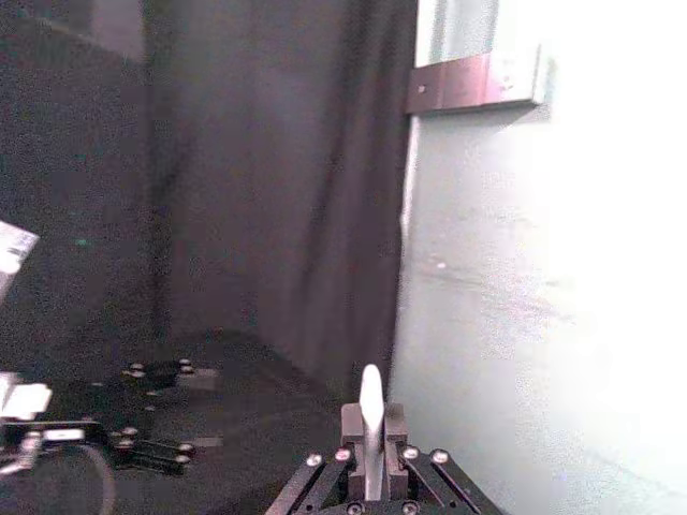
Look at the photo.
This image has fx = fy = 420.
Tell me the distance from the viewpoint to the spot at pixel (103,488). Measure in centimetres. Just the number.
40.7
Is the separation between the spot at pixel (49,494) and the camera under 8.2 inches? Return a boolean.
False
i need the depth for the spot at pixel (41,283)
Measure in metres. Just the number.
0.681
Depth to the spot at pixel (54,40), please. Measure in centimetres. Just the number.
62.4
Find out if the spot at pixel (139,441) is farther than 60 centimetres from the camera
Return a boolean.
False
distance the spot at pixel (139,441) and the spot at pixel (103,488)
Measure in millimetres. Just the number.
146
